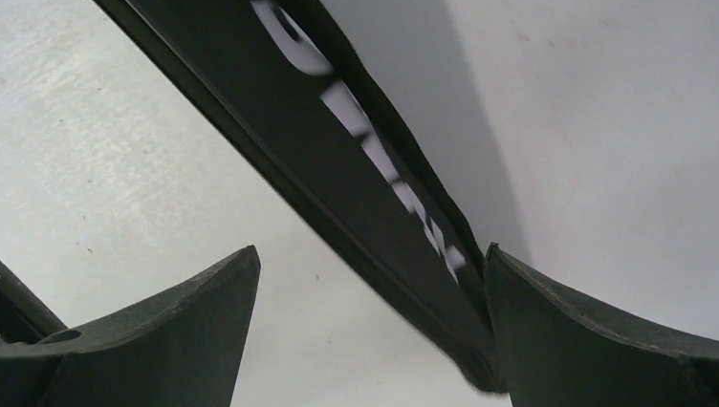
Question: From the camera, how far is point (561, 234)?
Answer: 326 millimeters

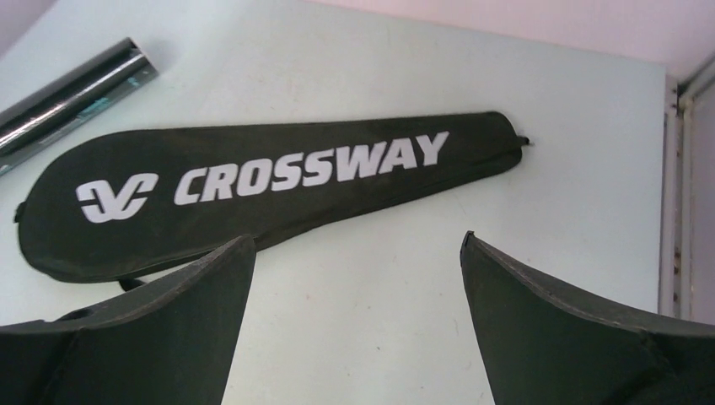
Question: From the camera, how far is point (13, 273)?
Answer: 485 millimeters

